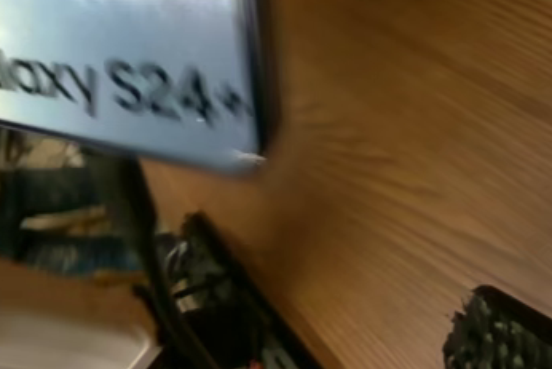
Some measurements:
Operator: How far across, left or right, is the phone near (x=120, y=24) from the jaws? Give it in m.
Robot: left: 0.016
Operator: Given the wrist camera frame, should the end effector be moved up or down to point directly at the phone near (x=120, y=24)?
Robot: up
